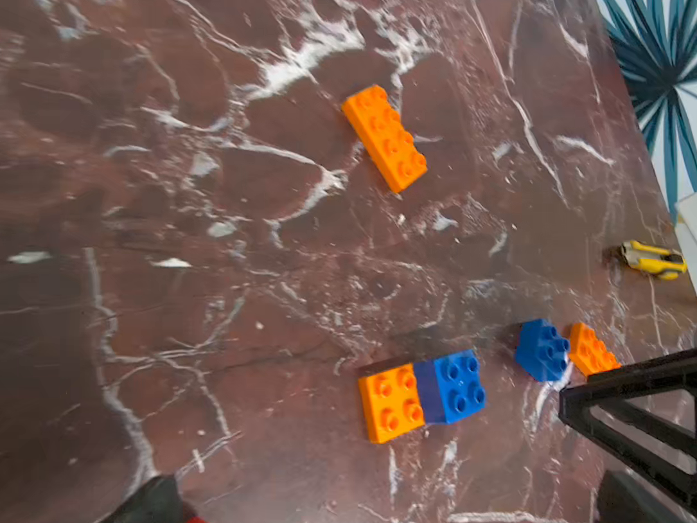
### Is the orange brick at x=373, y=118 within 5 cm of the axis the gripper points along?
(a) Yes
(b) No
a

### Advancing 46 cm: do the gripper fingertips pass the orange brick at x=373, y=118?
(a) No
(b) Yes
b

